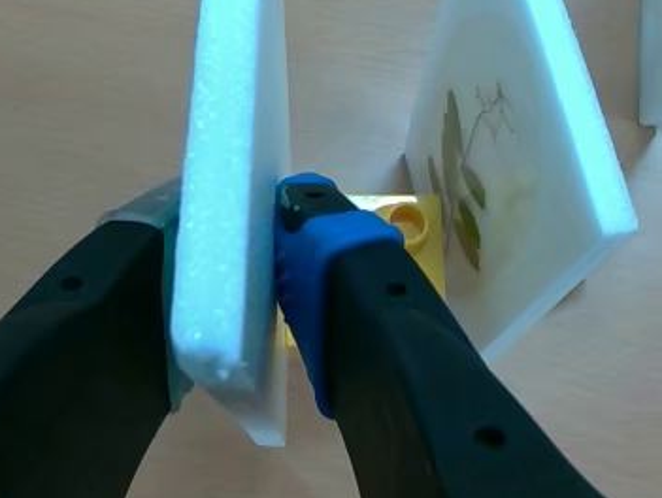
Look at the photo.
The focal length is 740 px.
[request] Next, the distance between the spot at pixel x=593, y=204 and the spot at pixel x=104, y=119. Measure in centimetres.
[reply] 16.1
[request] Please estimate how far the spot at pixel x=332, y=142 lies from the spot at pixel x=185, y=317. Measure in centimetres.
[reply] 14.0
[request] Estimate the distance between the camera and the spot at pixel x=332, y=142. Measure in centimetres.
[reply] 21.0
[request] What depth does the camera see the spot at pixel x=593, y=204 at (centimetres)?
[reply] 9.0
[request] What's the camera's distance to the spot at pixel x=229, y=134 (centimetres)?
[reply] 7.9
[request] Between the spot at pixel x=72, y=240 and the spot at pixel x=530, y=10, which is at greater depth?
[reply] spot at pixel x=72, y=240
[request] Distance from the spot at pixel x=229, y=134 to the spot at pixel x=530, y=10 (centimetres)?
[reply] 4.5
